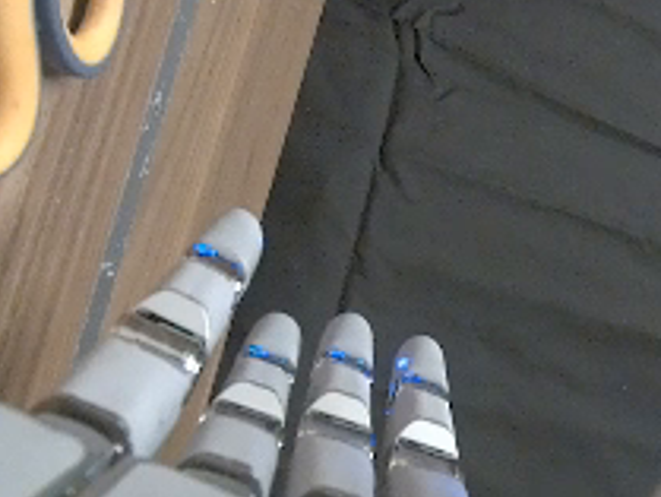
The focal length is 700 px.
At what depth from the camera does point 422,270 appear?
0.65 meters

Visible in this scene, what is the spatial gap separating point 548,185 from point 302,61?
274 mm

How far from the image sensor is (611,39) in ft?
2.28

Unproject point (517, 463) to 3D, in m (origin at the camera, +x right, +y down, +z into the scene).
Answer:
(0.182, 0.194, 0.644)

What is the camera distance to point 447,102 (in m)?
0.67

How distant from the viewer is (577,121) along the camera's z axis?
681 millimetres

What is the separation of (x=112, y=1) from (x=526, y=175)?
20.29 inches

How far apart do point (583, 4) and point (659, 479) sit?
453 millimetres

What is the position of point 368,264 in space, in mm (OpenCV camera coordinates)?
(38, 15, 645)

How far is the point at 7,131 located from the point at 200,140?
0.18 meters

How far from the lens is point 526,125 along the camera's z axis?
0.68 m

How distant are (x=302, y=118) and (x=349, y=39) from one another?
81 millimetres

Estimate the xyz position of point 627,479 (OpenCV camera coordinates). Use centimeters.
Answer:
(30.3, 21.7, 65.2)

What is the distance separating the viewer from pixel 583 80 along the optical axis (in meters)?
0.69

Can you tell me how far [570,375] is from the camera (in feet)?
2.15

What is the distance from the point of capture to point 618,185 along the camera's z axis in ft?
2.22

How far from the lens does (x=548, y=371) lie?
0.66m

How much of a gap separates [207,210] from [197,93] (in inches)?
3.00
